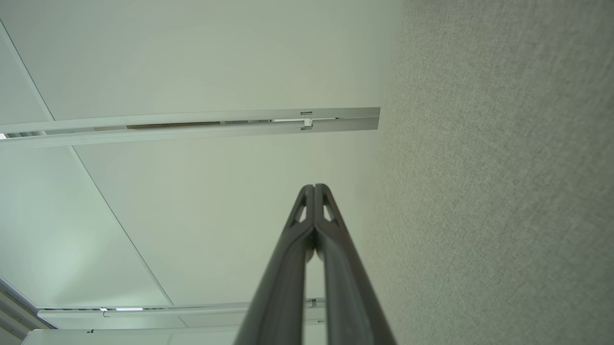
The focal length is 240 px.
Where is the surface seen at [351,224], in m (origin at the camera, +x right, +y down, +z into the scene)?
(0.184, 0.221, 0.976)

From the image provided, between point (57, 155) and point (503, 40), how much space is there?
115.4cm

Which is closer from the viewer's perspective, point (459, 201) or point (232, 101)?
point (459, 201)

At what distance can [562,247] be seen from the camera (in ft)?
0.39

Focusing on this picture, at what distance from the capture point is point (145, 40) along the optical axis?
591mm

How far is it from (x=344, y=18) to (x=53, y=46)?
76.7cm

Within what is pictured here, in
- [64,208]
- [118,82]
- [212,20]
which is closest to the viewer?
[212,20]

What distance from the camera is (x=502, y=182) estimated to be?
15.2 centimetres

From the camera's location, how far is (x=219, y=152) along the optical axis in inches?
30.78

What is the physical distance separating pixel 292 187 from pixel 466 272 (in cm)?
70.8

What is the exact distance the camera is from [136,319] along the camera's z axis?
4.433 feet

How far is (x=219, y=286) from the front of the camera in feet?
3.95

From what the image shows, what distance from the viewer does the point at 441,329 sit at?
0.22 m

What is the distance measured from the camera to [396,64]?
1.029 feet

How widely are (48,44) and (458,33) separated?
3.035 ft

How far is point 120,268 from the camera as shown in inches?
43.10

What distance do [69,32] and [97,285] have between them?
4.000ft

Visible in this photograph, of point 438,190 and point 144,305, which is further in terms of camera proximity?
point 144,305

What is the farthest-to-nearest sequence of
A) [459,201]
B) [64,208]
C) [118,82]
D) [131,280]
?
[131,280] → [64,208] → [118,82] → [459,201]

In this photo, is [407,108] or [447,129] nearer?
[447,129]

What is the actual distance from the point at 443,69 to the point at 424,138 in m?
0.07

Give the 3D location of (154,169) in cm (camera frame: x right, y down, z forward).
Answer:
(-52.6, -0.5, 80.7)

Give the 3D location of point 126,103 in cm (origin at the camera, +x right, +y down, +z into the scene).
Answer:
(-52.9, -19.9, 67.8)
